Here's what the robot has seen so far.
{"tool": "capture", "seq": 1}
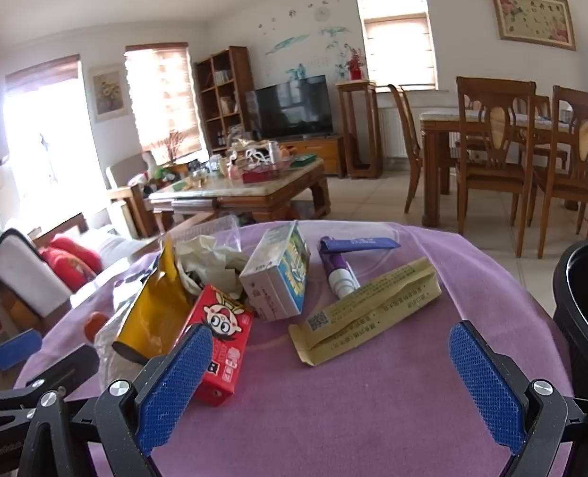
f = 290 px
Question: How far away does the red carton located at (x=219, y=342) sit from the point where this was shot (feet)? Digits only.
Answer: 0.6

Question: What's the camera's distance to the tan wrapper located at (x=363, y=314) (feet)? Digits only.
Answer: 0.7

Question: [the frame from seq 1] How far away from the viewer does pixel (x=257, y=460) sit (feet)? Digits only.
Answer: 0.5

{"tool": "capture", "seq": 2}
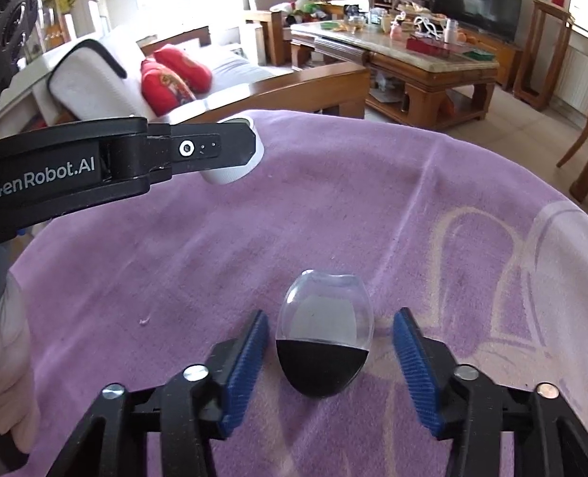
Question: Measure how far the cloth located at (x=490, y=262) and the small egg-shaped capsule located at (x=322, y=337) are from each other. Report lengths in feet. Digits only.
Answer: 0.3

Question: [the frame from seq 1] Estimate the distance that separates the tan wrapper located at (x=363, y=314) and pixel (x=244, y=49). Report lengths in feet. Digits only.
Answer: 14.7

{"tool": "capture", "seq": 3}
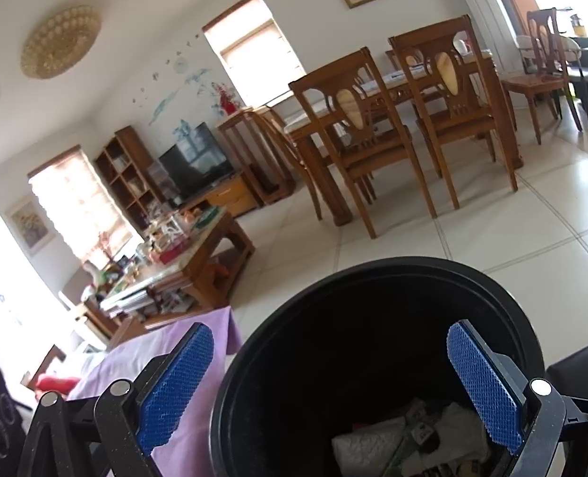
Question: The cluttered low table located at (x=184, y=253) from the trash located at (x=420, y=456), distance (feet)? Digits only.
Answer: 6.3

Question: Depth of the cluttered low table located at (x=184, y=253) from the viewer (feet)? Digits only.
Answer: 6.4

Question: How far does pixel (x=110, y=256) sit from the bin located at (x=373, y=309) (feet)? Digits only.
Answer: 13.6

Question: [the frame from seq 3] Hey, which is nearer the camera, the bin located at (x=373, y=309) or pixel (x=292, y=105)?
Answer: bin located at (x=373, y=309)

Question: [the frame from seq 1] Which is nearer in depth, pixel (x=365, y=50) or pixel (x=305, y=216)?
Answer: pixel (x=305, y=216)

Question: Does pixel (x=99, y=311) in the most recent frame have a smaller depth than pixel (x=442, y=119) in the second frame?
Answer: No

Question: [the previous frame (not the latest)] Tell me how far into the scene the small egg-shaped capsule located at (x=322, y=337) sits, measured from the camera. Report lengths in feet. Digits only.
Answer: 0.4

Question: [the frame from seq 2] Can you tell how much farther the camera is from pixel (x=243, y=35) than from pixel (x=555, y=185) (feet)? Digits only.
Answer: 4.3

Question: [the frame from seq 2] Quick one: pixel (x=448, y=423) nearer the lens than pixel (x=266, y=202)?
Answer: Yes

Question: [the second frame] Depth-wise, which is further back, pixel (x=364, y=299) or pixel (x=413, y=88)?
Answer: pixel (x=413, y=88)

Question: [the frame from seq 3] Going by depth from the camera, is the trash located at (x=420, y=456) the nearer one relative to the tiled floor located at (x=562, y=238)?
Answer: Yes

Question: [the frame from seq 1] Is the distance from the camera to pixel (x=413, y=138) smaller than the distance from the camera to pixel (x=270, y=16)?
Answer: Yes

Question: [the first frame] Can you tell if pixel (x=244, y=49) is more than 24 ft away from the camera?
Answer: No

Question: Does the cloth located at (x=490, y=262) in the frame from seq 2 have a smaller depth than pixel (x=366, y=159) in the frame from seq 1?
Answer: Yes

